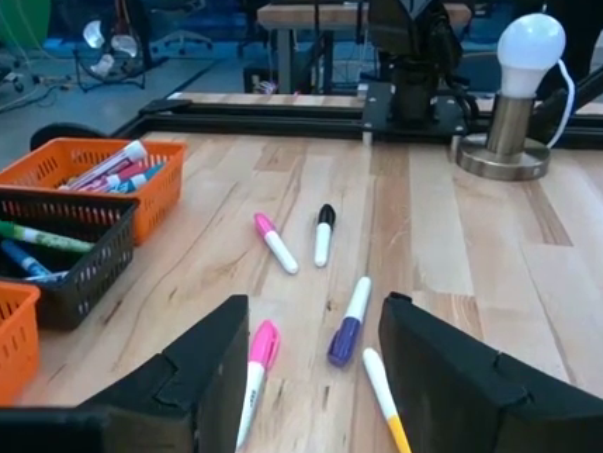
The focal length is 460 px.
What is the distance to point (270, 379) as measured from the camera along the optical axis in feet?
0.89

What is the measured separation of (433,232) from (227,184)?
0.22 m

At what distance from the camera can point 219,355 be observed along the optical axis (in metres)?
0.07

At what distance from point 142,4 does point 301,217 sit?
14.705 feet

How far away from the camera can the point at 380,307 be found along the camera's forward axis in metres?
0.33

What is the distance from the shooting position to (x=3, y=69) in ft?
12.56

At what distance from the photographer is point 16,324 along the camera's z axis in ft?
0.78

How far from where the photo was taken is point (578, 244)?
38.8 centimetres

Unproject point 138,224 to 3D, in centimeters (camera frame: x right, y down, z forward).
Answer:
(-13.7, -0.2, 37.4)

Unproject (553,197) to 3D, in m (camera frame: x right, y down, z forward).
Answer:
(0.245, -0.028, 0.457)

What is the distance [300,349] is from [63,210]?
230 mm

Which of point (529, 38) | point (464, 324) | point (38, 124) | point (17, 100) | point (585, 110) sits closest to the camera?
point (464, 324)

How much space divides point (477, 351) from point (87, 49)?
479.8 centimetres

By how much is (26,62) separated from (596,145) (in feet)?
16.36

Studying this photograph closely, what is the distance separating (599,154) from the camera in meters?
0.54

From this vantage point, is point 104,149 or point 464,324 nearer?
point 464,324

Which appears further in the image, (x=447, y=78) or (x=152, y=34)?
(x=152, y=34)

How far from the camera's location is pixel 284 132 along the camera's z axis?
24.09 inches

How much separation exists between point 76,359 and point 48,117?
366.4cm

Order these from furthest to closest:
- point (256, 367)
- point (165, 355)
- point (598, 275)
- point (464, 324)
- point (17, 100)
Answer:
1. point (17, 100)
2. point (598, 275)
3. point (464, 324)
4. point (256, 367)
5. point (165, 355)

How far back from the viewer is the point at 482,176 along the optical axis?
0.50 m

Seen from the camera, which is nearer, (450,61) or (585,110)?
(450,61)

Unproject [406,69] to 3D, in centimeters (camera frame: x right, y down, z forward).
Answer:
(12.2, -18.3, 54.4)
